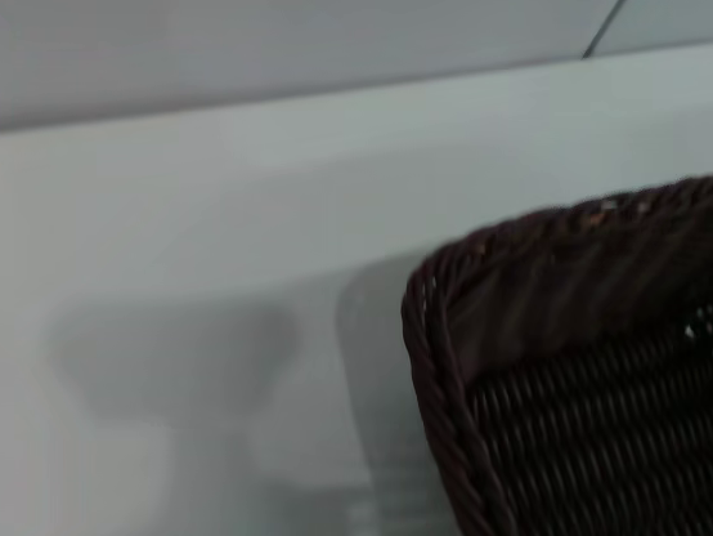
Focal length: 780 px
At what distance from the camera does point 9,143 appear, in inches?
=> 17.3 inches
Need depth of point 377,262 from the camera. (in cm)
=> 44.5 centimetres
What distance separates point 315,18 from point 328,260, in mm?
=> 137 millimetres
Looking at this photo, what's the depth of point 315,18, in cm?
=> 44.3 centimetres
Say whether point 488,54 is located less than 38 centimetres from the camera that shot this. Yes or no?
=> No
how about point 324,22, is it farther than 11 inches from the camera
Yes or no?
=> Yes
